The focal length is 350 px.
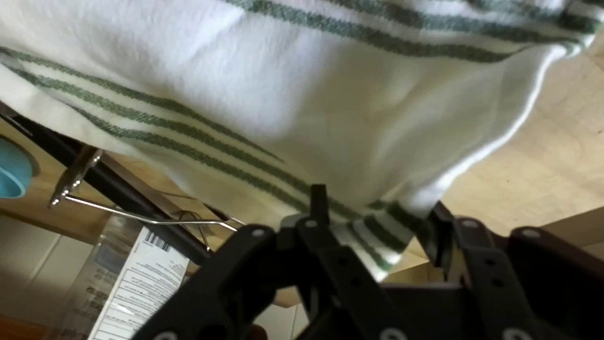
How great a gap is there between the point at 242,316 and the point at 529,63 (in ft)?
0.495

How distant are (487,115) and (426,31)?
0.149 feet

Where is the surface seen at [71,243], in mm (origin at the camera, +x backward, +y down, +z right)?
(-542, 114, -364)

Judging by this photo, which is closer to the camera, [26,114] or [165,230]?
[26,114]

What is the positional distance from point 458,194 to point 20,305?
0.583 metres

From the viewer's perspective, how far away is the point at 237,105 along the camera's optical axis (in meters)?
0.174

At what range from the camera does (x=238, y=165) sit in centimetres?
20.3

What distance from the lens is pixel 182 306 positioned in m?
0.085

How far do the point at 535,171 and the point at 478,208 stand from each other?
5.4 centimetres

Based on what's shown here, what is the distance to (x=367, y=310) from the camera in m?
0.076

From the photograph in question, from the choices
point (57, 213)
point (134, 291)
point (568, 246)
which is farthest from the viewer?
point (57, 213)

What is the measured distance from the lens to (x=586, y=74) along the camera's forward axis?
16.0 cm

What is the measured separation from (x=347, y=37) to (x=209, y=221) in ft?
0.710

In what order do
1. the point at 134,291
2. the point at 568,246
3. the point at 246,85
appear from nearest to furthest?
the point at 568,246, the point at 246,85, the point at 134,291

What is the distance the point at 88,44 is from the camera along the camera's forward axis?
0.503 feet

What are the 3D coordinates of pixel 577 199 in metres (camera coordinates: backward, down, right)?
(-0.233, 0.019, 0.184)

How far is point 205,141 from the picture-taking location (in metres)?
0.198

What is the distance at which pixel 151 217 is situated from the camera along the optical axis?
314 mm

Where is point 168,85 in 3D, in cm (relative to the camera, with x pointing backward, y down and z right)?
(-16.6, -4.1, -6.5)

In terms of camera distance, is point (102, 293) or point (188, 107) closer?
point (188, 107)

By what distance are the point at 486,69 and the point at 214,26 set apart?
0.399 feet

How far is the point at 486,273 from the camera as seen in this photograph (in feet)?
0.300

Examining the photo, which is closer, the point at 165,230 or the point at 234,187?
the point at 234,187
